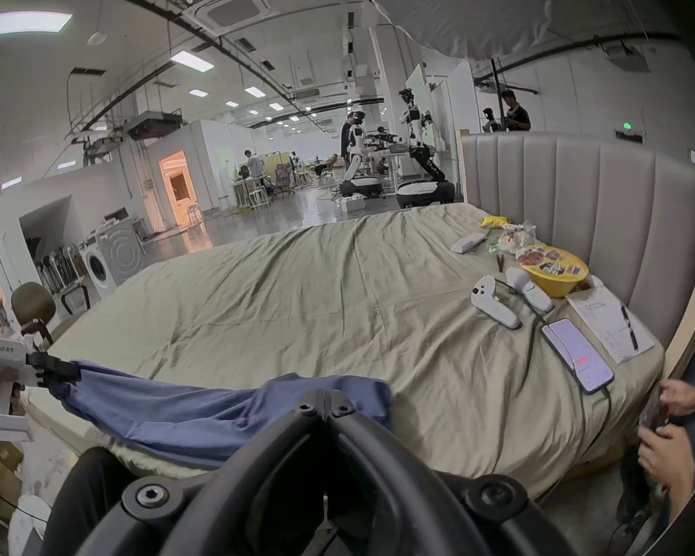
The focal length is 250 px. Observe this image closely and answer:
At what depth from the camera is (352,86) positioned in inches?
233.93

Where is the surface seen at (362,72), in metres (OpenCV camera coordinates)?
(0.564, -5.889, 5.597)

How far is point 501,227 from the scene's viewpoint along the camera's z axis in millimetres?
769

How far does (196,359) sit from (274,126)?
7.69 meters

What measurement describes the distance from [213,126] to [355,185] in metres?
5.27

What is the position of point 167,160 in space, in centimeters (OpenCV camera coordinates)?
(-527.7, -361.4, 561.6)

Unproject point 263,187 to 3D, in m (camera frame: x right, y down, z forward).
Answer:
(-2.000, -2.202, 5.572)

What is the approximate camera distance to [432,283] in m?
0.57

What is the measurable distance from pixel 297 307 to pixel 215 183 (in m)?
7.09

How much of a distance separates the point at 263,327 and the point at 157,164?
8280mm

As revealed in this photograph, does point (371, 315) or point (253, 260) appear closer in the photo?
point (371, 315)

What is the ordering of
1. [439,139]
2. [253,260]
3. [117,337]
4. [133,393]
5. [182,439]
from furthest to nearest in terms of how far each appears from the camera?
[439,139] → [253,260] → [117,337] → [133,393] → [182,439]

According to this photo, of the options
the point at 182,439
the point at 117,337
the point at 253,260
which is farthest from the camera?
the point at 253,260

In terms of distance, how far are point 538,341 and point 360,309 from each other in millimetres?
356

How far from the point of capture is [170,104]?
4.83 metres

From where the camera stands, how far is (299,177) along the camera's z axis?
650.3 centimetres

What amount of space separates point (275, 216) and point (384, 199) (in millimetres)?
2026

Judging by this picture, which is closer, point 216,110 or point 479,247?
point 479,247

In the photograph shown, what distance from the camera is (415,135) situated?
245.5 centimetres

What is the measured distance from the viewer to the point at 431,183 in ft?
9.08

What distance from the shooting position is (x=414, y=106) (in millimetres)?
2371

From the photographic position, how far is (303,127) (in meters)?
6.38

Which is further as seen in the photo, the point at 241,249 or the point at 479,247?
the point at 241,249
